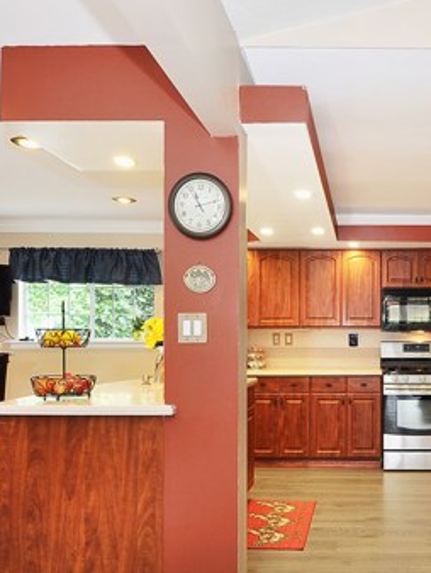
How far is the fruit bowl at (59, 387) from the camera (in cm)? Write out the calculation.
Endpoints: (31, 387), (96, 382)
Physical size ~ 30.3 cm
Size in pixels = sqrt((96 - 31)**2 + (387 - 382)**2) = 65 px
Focal length ~ 620 px
Depth = focal length * physical size / size in pixels = 620 * 30.3 / 65 = 289.0 cm
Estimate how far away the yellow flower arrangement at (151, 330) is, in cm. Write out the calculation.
Endpoints: (152, 316), (153, 349)
Physical size ~ 19.3 cm
Size in pixels = sqrt((153 - 152)**2 + (349 - 316)**2) = 33 px
Depth = focal length * physical size / size in pixels = 620 * 19.3 / 33 = 362.6 cm
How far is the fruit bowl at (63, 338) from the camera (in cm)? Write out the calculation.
Endpoints: (36, 338), (90, 338)
Physical size ~ 28.4 cm
Size in pixels = 90 - 36 = 54 px
Depth = focal length * physical size / size in pixels = 620 * 28.4 / 54 = 326.1 cm
